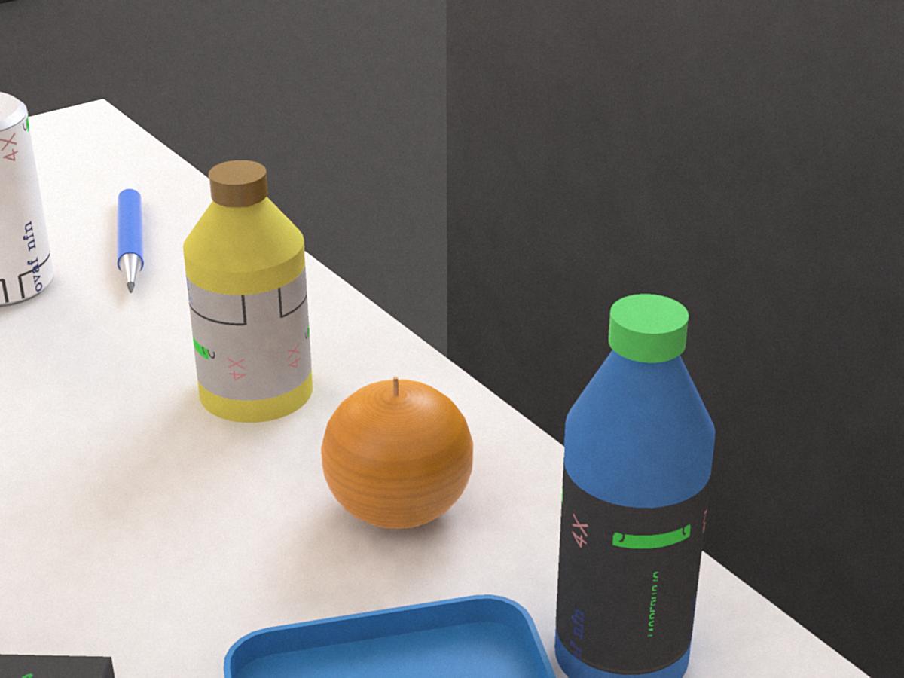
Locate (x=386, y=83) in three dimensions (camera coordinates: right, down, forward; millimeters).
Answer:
(-128, -503, 2852)

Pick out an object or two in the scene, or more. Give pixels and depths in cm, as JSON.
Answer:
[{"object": "bottle", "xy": [248, 300], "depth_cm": 76.7}]

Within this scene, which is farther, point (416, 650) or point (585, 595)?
point (416, 650)

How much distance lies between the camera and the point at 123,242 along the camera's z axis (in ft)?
3.132

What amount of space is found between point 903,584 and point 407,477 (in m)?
0.581

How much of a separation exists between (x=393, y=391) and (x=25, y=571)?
198 millimetres

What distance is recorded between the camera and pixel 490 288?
1.478m

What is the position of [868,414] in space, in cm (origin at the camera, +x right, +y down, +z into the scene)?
(31.4, 5.7, 109.4)

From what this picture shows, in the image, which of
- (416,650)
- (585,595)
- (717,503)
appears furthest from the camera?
(717,503)

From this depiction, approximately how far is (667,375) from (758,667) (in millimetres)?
165

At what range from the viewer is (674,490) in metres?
0.572

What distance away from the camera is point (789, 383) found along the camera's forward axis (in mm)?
1155

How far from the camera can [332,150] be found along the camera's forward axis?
2.583m

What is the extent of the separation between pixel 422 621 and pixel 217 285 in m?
0.218

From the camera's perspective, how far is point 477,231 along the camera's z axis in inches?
57.68

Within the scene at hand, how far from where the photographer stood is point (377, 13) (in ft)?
10.505

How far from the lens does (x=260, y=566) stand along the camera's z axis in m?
0.705

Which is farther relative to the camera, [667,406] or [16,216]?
[16,216]
